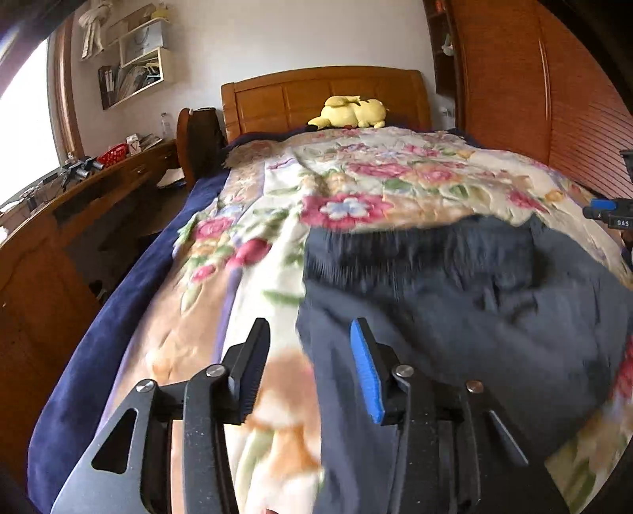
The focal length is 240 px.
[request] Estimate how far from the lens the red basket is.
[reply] 0.947 metres.
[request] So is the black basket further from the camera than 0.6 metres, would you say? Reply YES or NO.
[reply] Not in view.
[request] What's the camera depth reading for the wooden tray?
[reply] Not in view.
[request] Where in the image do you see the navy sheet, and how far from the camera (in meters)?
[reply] (135, 296), 0.326 metres
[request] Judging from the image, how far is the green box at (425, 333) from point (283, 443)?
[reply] Not in frame.
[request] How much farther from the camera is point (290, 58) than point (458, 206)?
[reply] 0.723 metres.
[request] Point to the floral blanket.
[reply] (277, 237)
